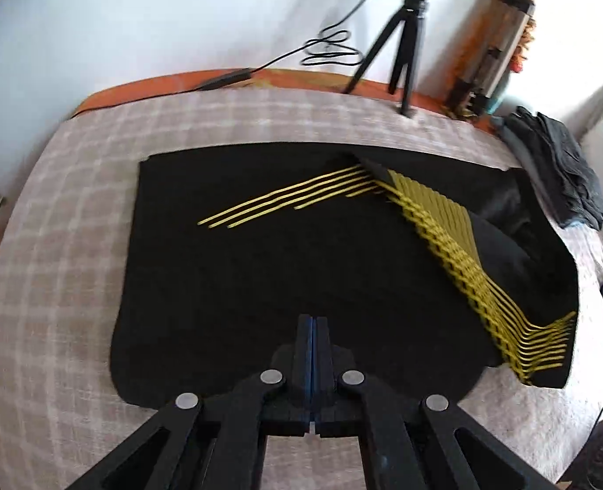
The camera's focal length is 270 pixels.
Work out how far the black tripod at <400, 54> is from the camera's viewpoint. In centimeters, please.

About 30.8 cm.

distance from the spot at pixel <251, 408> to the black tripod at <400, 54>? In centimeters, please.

About 44.2 cm.

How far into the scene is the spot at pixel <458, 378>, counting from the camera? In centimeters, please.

About 15.1 cm.

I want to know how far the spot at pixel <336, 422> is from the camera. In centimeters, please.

About 6.3 cm.

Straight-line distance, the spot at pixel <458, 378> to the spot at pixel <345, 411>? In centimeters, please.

About 13.9 cm.

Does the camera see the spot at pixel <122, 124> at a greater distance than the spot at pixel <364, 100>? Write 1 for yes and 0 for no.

0

